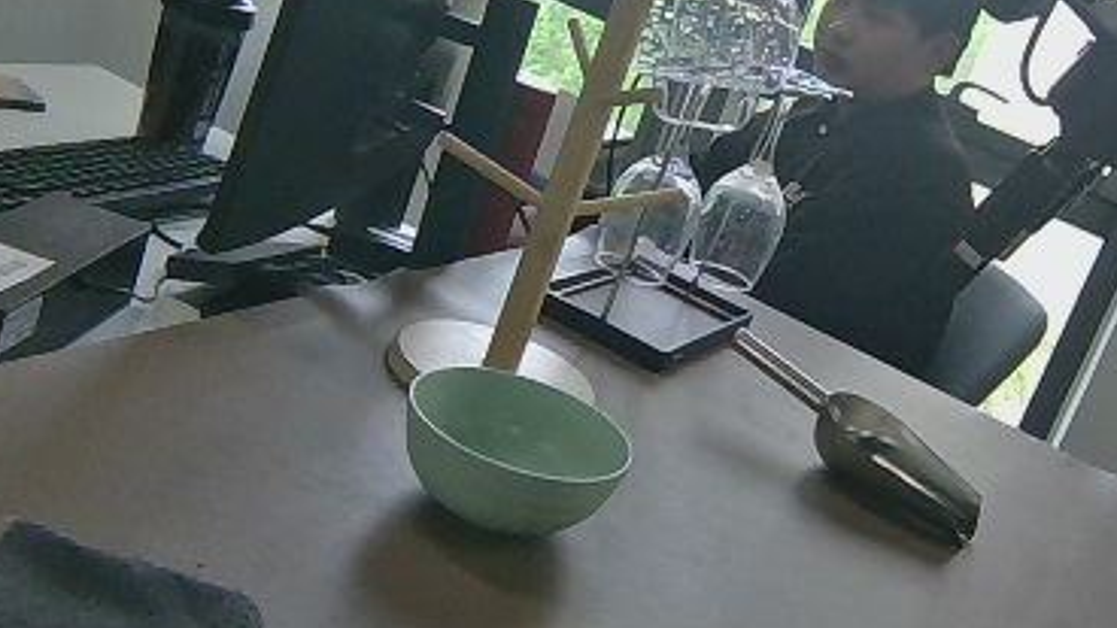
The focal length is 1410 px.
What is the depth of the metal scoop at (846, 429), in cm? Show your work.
Real span ≈ 24.3 cm
Opposite edges: (738, 329), (966, 539)
Span in pixels = √((966 - 738)² + (539 - 329)²) = 310 px
Depth = focal length · real span / span in pixels = 1410 · 24.3 / 310 = 110.5 cm
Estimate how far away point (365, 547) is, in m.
0.734
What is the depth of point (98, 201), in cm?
121.6
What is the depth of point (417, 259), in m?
1.225
